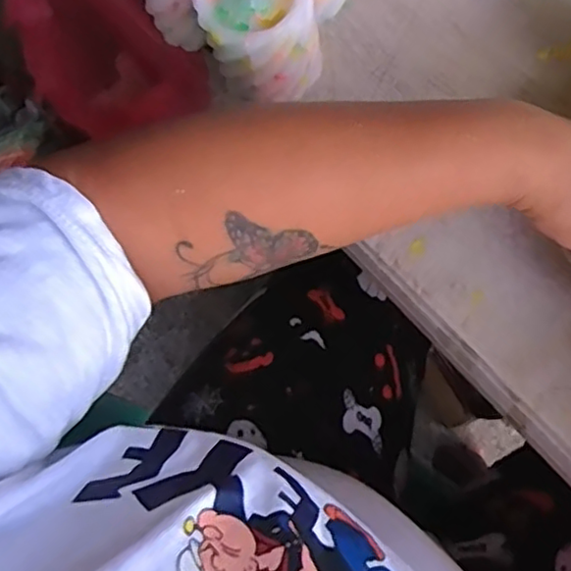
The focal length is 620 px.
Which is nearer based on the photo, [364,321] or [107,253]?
[107,253]

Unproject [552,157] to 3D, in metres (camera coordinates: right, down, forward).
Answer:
(0.120, -0.057, 0.263)

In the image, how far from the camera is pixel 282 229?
0.283 m

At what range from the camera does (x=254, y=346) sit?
51.0 cm

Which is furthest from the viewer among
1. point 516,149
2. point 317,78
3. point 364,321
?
point 364,321

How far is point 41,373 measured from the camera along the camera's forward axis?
0.811 ft

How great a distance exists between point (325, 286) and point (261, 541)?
315 millimetres

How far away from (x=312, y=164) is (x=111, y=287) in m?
0.099

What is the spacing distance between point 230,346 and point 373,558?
0.263m

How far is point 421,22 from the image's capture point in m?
0.409

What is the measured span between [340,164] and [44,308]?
0.133 metres

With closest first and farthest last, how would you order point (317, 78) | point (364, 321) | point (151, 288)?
1. point (151, 288)
2. point (317, 78)
3. point (364, 321)

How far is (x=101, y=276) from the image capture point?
0.264m

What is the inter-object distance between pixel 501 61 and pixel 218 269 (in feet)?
0.808

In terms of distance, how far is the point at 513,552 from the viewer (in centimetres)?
44.0

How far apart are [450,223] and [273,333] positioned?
197 millimetres

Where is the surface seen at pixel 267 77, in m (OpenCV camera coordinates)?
(-0.011, -0.129, 0.373)

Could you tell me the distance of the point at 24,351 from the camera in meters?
0.240

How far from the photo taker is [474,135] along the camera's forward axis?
26.6cm

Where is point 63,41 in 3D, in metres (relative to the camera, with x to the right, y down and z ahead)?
(-0.215, -0.238, 0.603)

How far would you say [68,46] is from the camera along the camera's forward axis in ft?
2.001

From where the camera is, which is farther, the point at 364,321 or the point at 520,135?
the point at 364,321
